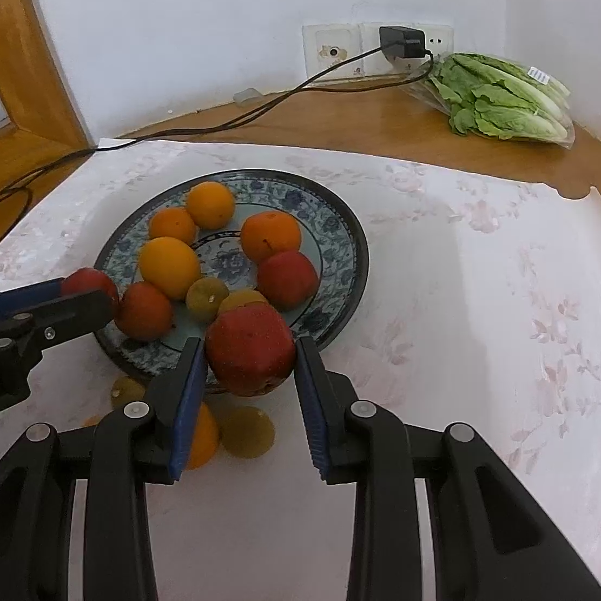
Question: I'd like to know the width of the orange located at (211, 204).
Answer: roughly 3.1 cm

